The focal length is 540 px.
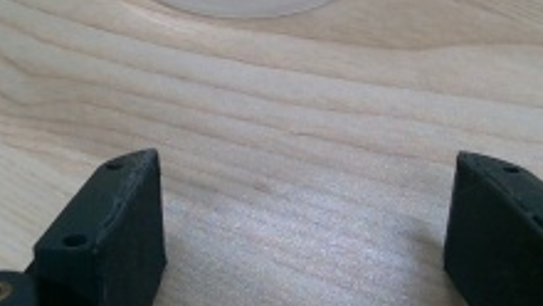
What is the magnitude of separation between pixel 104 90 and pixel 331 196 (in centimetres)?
6.0

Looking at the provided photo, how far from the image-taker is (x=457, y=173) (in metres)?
0.09

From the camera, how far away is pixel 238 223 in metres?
0.11

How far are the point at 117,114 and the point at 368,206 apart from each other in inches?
2.41

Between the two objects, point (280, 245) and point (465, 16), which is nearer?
point (280, 245)

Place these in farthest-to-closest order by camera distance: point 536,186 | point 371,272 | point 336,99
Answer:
point 336,99 → point 371,272 → point 536,186

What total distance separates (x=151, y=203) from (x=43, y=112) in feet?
0.18

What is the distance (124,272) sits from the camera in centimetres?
7.2

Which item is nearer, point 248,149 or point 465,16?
point 248,149

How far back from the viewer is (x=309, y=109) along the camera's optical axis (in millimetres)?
126

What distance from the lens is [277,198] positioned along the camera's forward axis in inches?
4.50

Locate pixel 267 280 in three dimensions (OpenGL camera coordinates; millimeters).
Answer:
(-1, -25, -105)

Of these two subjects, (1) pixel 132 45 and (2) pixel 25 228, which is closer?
(2) pixel 25 228

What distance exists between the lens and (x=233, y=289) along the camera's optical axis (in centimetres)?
10.4

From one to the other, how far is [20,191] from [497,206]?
0.309 feet

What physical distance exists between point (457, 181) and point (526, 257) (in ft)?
0.07

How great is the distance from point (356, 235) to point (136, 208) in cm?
5.0

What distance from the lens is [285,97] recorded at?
0.13 meters

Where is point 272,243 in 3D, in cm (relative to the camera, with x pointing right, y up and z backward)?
(0.0, -1.8, -10.9)

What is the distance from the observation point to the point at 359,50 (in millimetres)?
136

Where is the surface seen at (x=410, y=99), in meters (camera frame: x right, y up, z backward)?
(0.033, 0.012, -0.128)

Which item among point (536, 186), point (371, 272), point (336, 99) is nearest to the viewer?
point (536, 186)

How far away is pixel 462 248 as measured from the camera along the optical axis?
89mm
